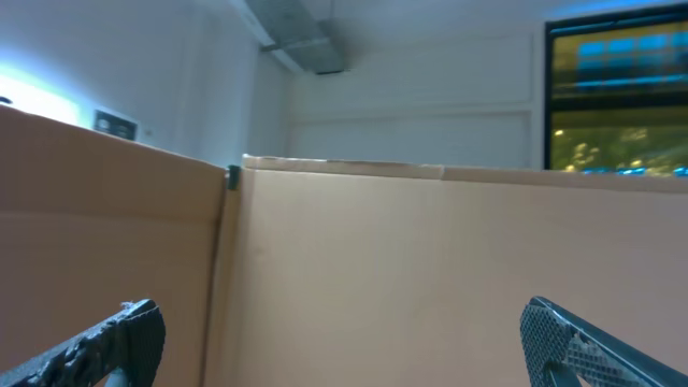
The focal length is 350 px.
Which is at a greater distance from the camera, point (456, 214) or point (536, 137)?
point (536, 137)
Which is at a greater distance from the camera, point (316, 261) or point (51, 364)?
point (316, 261)
Which is at a greater distance from the camera, point (450, 142) or point (426, 329)?
point (450, 142)
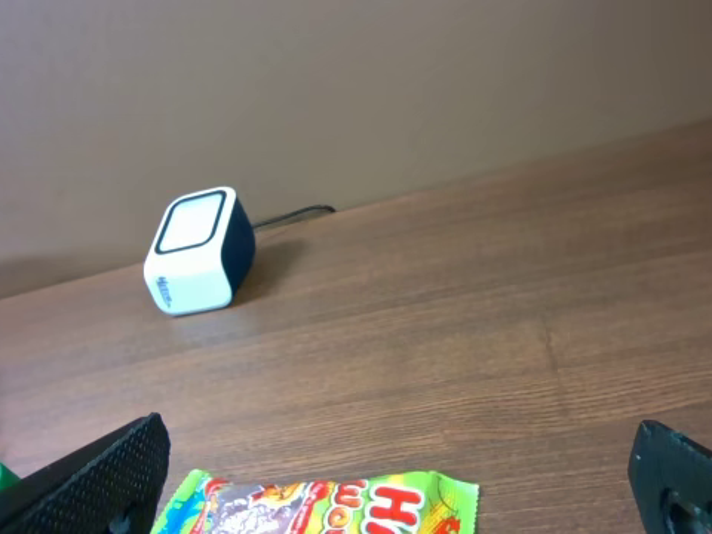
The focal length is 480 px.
Which is at a greater distance from the camera, point (129, 310) or point (88, 378)?
point (129, 310)
Which is at a greater distance from the camera, point (444, 48) or point (36, 110)?
point (36, 110)
Which is at a greater distance from the camera, point (57, 328) or point (562, 362)?
point (57, 328)
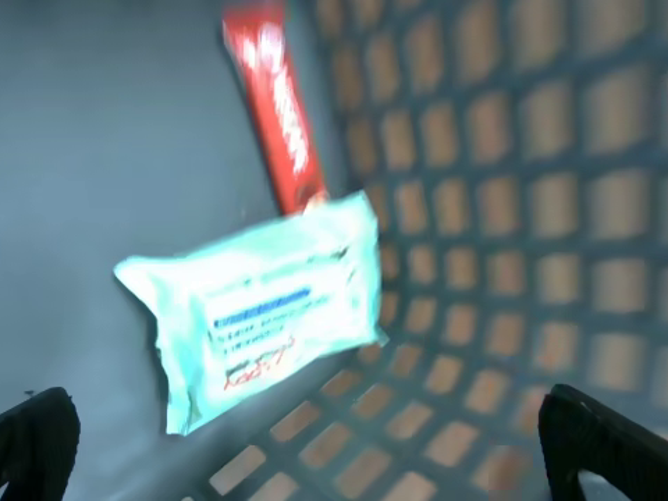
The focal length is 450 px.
Which is at a greater distance from the camera, point (245, 436) or point (59, 330)?
point (245, 436)
Which is at a greater distance from the camera, point (160, 84) or point (455, 265)?
point (455, 265)
Which is at a greater distance from the camera, point (575, 343) or point (302, 183)?
point (302, 183)
